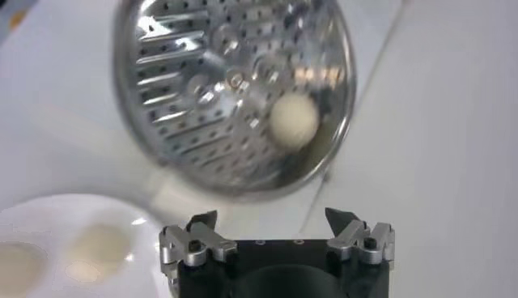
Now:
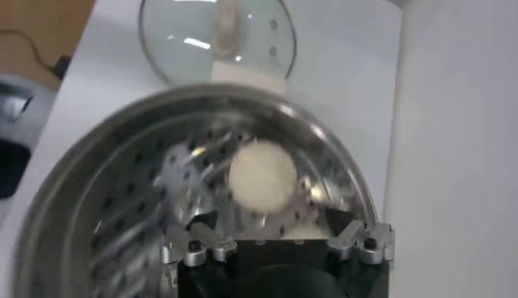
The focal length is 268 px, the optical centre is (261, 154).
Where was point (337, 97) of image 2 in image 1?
hidden
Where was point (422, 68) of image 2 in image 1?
[403, 42]
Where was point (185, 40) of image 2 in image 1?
out of view
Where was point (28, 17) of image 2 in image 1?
out of view
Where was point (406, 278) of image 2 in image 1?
[344, 187]
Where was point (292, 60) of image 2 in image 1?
out of view
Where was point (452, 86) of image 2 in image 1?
[421, 58]
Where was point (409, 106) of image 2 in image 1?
[384, 69]
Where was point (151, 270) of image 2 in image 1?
[186, 74]
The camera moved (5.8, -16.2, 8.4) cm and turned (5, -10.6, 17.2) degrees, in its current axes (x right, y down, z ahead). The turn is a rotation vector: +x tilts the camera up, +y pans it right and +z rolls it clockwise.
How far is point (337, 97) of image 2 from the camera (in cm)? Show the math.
In image 1: hidden, so can't triangulate
Depth by eye ≈ 52.4 cm
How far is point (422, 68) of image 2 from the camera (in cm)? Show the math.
In image 1: (403, 42)
Lens distortion: small
Corrected for the turn = (403, 42) rotated by (-5, 10.6, -17.2) degrees = (424, 11)
Shift in y = 11 − 68 = -57 px
Pixels from centre = 11 − 154 = -143 px
Depth = (focal length × move down − pixels from centre × move ahead) / shift = (268 × (-16.2) − (-143) × 8.4) / (-57) = (-4341.6 − (-1201.2)) / (-57) = -3140.4 / (-57) = 55.1 cm
